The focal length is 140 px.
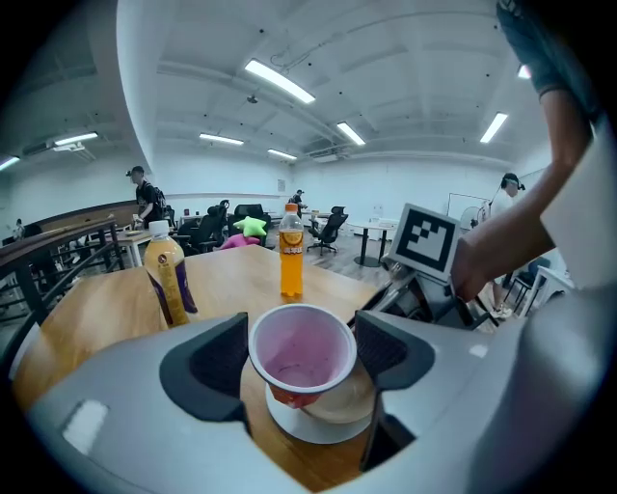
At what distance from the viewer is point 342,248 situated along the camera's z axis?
381.9 centimetres

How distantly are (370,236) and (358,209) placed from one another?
1.108 m

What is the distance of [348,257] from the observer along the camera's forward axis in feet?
10.445

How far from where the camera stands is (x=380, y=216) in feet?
15.417

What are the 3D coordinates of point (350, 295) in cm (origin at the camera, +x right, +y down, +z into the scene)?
(13.1, 14.8, 39.7)

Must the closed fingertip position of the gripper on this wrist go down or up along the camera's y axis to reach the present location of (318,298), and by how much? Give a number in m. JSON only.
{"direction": "down", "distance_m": 0.095}

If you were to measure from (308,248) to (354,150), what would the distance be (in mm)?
3946

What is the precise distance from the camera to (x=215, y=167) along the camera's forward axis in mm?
4425

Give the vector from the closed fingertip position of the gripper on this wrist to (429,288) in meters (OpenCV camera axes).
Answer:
(0.114, -0.010, 0.004)

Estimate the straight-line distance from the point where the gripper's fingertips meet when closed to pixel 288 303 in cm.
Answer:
27.3

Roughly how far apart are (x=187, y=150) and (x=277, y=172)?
3.787 meters

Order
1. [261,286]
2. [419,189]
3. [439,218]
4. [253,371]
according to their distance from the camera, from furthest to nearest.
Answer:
1. [419,189]
2. [261,286]
3. [253,371]
4. [439,218]

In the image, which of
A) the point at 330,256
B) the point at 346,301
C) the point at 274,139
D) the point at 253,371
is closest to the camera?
the point at 253,371

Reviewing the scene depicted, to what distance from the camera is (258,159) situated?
5514mm

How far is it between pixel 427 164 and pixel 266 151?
592.5 cm

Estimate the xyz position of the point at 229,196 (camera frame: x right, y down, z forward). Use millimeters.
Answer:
(-2935, -1892, 5141)

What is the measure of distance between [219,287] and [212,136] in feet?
14.892

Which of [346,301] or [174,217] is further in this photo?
[174,217]

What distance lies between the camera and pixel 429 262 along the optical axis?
0.113m

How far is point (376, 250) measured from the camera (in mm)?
3735

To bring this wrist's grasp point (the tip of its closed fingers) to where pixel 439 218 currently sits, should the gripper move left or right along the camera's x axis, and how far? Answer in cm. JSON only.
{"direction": "right", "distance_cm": 12.6}

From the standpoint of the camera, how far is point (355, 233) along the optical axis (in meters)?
5.586

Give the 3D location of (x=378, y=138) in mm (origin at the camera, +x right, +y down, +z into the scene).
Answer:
(2288, -3335, 3663)

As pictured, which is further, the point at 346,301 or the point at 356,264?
the point at 356,264

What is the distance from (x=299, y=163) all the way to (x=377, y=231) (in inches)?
184.02

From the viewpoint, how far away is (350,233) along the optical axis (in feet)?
18.389

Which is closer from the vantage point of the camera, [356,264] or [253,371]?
[253,371]
